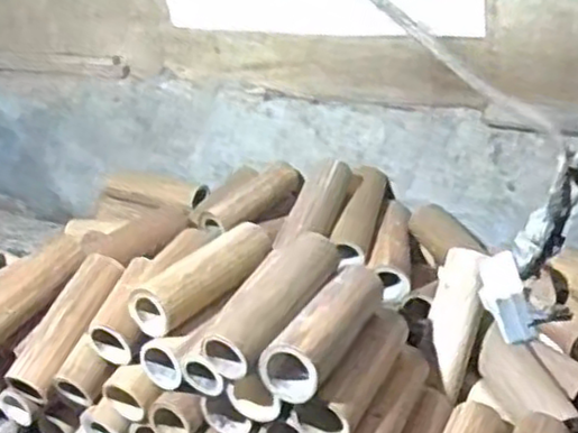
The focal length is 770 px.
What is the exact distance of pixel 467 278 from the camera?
89.0cm

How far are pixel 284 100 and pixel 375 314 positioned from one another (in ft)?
1.61

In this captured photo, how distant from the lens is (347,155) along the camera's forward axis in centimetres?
114.6

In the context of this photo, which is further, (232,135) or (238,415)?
(232,135)

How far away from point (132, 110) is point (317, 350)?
0.73 metres

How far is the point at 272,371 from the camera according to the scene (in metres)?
0.67

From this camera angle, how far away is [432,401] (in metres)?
0.81

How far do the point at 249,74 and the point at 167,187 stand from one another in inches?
9.28

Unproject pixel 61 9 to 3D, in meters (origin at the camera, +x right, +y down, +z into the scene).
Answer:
(-0.401, -0.363, 1.349)

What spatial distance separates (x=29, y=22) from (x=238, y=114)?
1.344ft

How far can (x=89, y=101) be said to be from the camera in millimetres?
1297

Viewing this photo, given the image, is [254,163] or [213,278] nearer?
[213,278]

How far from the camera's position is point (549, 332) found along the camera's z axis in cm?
92.1

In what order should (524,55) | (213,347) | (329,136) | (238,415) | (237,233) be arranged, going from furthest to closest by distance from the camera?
(329,136), (524,55), (237,233), (238,415), (213,347)

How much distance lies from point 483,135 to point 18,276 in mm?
634

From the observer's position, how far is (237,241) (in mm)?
842

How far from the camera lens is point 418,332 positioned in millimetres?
910

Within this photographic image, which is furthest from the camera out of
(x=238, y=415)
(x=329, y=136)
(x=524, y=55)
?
(x=329, y=136)

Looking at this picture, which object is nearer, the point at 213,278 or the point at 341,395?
the point at 341,395

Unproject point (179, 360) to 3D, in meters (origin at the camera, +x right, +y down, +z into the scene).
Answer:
(-0.109, 0.143, 0.745)

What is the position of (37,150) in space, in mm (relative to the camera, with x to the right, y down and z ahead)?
(-463, -122, 1389)

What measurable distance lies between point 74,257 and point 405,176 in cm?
47.9

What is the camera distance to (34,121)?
1373 millimetres
